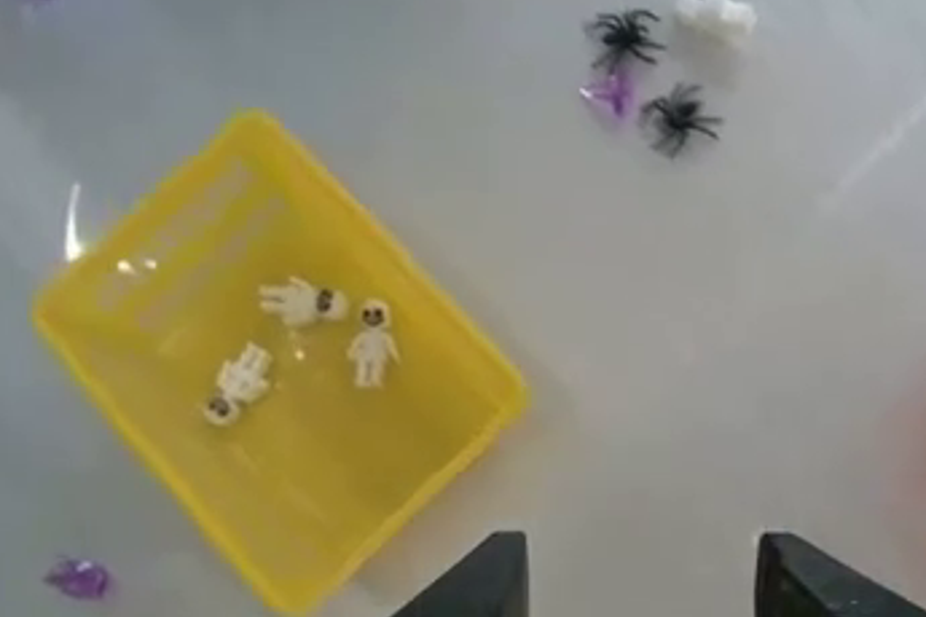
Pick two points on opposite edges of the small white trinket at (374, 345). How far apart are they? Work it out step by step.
Physical size ≈ 3.4 cm
Opposite edges: (374, 301), (374, 387)
Apparent size = 387 − 301 = 86 px
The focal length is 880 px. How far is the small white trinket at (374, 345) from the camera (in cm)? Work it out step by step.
Distance = focal length × physical size / apparent size = 880 × 3.4 / 86 = 34.8 cm
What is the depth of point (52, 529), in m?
0.351
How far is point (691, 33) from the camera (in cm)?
37.1
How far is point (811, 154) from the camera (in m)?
0.361
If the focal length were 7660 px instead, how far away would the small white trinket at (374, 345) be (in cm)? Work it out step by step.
Distance = focal length × physical size / apparent size = 7660 × 3.4 / 86 = 302.8 cm
